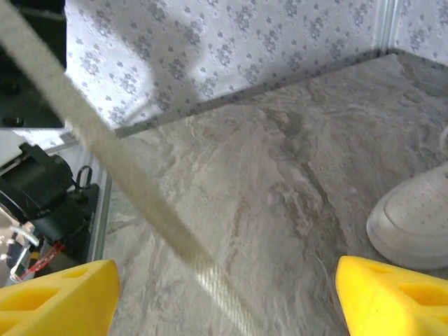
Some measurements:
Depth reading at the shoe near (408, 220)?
26.9 cm

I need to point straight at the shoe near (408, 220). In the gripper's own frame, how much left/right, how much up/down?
18.2 cm to the right, 9.0 cm down

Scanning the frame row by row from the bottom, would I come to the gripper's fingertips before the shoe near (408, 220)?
yes

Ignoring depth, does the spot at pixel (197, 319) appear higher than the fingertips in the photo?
no

